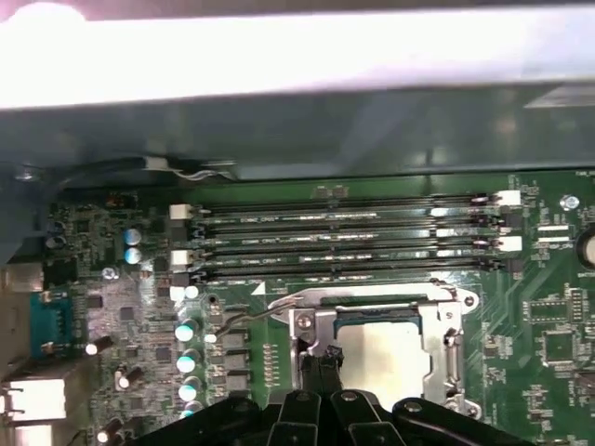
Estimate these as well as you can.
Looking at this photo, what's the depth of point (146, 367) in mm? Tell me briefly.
184mm, roughly.
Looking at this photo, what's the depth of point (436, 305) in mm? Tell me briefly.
177mm, roughly.
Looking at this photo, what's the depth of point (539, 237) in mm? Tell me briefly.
183mm, roughly.
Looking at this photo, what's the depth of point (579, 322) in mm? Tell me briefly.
184mm, roughly.
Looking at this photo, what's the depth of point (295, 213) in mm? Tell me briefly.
181mm, roughly.
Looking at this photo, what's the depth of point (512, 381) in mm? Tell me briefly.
184mm, roughly.
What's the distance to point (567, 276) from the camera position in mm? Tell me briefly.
I'd say 184mm.
